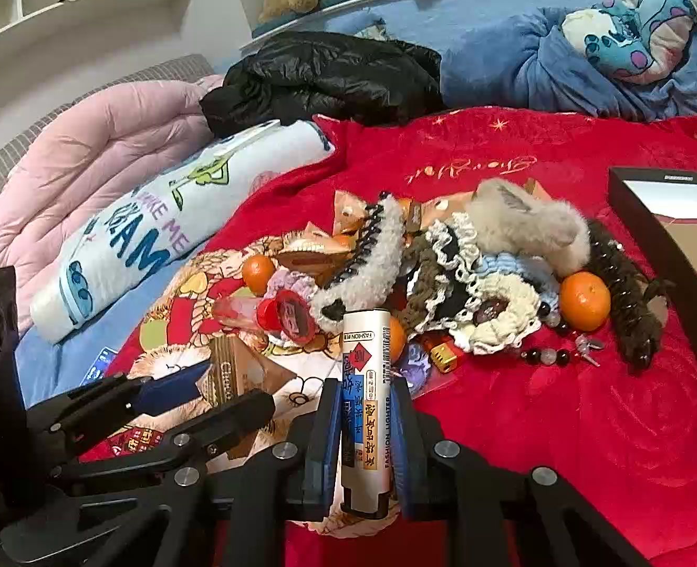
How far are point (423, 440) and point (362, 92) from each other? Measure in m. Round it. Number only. 0.70
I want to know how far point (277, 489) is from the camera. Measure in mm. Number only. 64
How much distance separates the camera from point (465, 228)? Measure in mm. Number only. 197
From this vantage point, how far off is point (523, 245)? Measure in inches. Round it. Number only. 7
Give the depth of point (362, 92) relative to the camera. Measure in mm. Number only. 608
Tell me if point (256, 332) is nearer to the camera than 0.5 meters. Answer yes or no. yes
